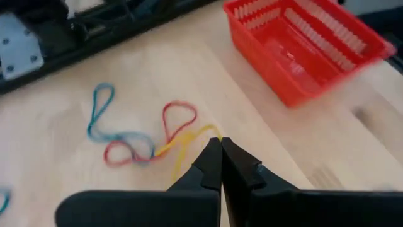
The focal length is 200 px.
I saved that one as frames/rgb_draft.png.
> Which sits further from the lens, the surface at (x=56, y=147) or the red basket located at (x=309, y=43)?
the red basket located at (x=309, y=43)
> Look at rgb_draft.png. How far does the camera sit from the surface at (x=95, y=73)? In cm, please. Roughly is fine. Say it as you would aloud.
twenty-eight centimetres
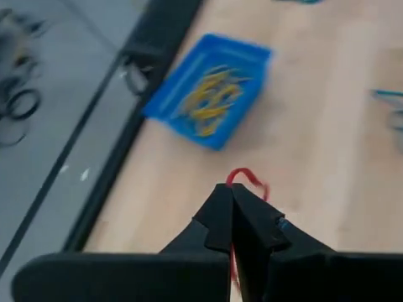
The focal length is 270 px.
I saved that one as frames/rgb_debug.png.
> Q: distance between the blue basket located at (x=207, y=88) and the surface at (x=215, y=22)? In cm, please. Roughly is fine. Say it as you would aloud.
sixteen centimetres
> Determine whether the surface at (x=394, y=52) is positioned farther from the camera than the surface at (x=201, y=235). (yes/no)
yes
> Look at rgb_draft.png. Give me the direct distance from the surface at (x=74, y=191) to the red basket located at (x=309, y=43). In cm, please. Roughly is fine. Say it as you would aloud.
thirty-four centimetres
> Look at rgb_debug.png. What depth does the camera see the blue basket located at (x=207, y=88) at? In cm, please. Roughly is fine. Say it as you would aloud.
forty-one centimetres
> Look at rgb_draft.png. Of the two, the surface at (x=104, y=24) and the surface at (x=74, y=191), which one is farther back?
the surface at (x=104, y=24)
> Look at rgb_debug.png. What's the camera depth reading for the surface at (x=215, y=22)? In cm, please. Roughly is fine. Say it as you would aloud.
forty-eight centimetres
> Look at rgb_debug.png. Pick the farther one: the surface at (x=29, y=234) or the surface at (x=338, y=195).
the surface at (x=29, y=234)
